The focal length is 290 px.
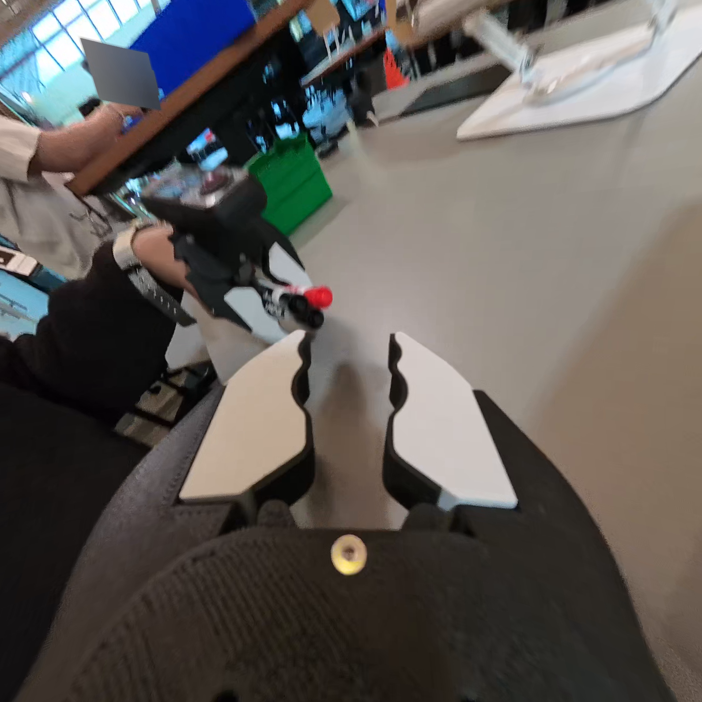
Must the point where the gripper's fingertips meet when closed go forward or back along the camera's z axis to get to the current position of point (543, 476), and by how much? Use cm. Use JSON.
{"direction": "back", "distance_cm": 7.7}

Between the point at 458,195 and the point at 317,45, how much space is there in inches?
186.22

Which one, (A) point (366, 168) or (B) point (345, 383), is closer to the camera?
(B) point (345, 383)

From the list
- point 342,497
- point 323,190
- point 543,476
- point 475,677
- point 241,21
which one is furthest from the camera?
point 241,21

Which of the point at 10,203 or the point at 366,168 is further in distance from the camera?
the point at 10,203

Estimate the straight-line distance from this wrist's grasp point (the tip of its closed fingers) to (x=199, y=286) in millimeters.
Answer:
172

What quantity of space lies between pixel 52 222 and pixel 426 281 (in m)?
1.154

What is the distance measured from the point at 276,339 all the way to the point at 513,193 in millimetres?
276

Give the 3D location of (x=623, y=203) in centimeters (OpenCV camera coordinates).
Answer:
(20.4, -11.0, 22.0)

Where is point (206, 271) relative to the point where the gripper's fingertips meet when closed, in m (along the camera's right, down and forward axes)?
(-0.121, -0.060, 0.102)

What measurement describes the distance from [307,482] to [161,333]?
329 mm

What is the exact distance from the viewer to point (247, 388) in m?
0.093

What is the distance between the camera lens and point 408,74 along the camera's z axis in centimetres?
286.0

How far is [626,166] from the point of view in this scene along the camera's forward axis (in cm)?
23.8

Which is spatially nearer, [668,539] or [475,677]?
[475,677]

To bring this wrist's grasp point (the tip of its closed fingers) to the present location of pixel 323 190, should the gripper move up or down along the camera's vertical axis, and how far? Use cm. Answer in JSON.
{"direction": "up", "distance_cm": 28.5}

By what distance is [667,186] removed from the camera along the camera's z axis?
210mm

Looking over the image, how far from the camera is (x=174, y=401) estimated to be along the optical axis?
1.850 metres

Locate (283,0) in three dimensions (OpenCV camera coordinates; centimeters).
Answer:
(-15.5, -80.4, 67.5)

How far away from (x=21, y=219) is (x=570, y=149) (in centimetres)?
130.0

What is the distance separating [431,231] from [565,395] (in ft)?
0.737

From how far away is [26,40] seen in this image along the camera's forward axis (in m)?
3.818

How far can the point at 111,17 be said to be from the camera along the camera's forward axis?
13.548 feet

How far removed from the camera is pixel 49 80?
399.1 cm

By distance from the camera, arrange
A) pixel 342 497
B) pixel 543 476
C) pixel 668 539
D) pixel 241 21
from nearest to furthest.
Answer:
pixel 543 476, pixel 668 539, pixel 342 497, pixel 241 21

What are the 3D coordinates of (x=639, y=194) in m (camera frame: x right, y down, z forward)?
(0.213, -0.116, 0.218)

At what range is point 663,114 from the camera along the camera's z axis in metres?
0.250
